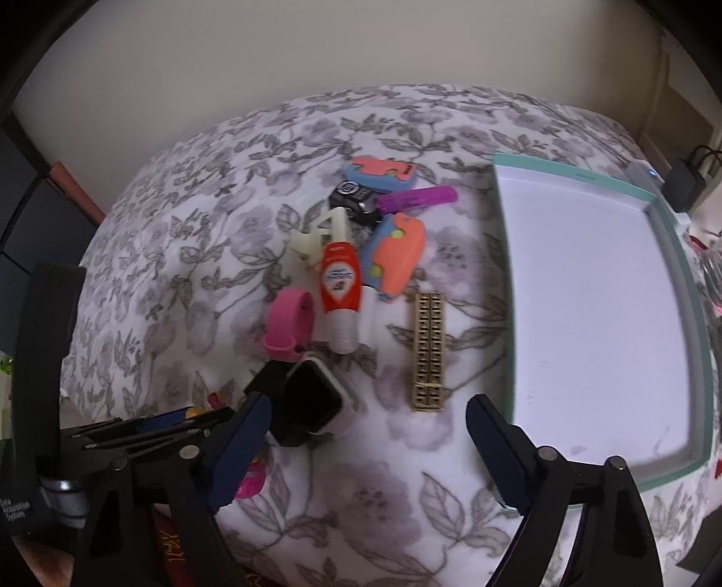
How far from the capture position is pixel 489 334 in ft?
0.610

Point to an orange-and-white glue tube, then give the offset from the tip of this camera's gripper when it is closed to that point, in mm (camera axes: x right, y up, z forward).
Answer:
(340, 289), offset (-17, 54, 41)

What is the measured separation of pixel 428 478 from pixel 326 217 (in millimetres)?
218

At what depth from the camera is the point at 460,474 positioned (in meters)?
0.153

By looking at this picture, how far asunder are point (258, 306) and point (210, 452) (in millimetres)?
183

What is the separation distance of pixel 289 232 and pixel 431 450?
235mm

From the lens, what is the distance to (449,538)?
0.134 m

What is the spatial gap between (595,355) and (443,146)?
27.5 cm

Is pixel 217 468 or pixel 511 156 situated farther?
pixel 511 156

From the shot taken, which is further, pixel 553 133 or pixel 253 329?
pixel 553 133

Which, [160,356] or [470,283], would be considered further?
[160,356]

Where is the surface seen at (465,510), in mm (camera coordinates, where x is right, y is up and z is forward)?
(65, -126, 141)

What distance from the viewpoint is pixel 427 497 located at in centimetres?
15.1

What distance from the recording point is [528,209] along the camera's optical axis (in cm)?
21.7

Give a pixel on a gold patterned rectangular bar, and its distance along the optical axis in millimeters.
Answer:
(428, 352), 178 millimeters

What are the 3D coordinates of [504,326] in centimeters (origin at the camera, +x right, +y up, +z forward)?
(10.1, -0.6, 18.6)

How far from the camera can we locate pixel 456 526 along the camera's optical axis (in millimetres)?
137

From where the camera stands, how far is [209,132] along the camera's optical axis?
0.490 meters

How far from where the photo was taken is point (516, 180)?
0.233 meters
